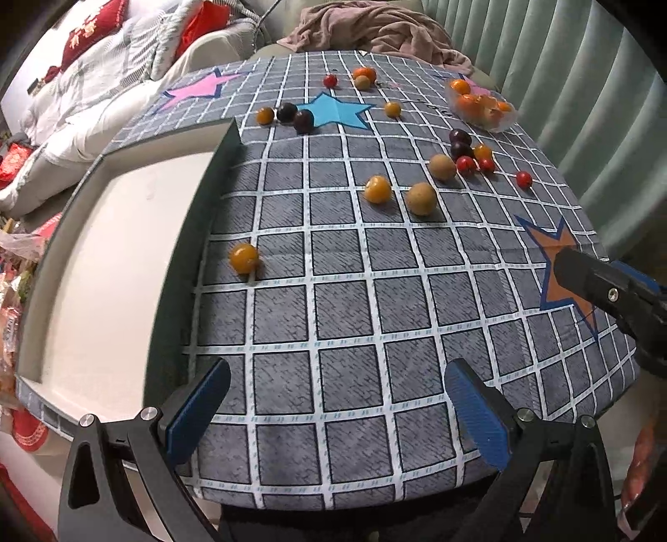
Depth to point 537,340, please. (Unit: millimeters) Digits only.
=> 152
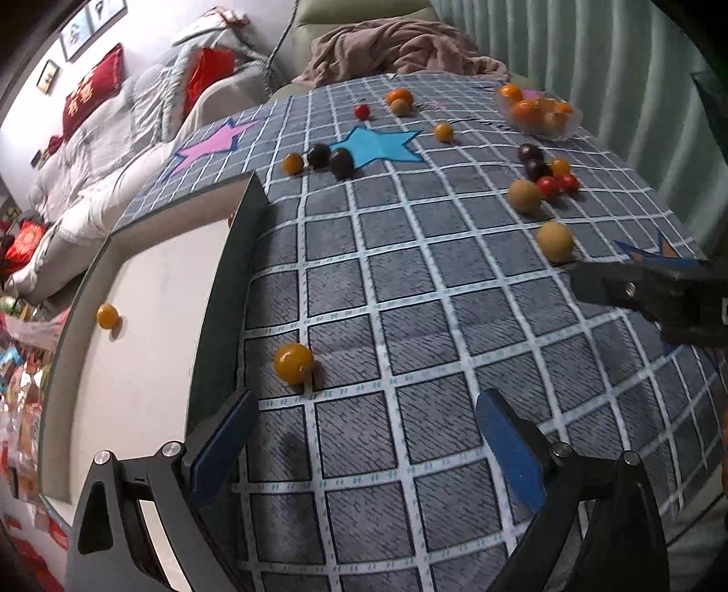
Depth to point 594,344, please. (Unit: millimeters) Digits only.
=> 122
